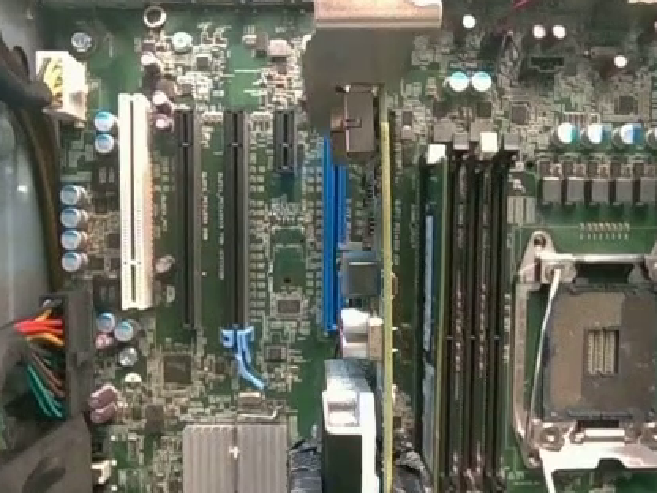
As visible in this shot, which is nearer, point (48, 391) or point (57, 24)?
point (48, 391)

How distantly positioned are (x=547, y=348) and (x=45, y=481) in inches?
7.93

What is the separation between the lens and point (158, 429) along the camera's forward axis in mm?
261

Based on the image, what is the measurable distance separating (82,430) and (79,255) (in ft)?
0.235

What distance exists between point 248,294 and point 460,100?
0.121 metres

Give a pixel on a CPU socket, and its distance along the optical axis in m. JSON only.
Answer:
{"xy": [605, 349], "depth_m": 0.267}

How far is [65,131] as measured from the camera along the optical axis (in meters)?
0.261

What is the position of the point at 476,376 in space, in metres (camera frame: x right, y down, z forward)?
(0.063, 0.056, 0.263)

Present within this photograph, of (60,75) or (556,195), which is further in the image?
(556,195)

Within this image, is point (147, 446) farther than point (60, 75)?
Yes

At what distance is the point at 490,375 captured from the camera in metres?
0.262

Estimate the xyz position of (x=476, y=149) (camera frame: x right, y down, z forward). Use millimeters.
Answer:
(60, -39, 254)

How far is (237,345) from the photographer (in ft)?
0.833

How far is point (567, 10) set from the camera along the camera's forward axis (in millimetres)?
262

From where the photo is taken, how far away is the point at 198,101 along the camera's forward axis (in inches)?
10.34

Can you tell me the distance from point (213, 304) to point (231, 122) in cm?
7.6

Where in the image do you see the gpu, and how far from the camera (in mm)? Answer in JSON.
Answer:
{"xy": [354, 446], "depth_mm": 118}

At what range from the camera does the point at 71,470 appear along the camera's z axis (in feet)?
0.727

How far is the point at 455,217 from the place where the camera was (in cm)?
26.1
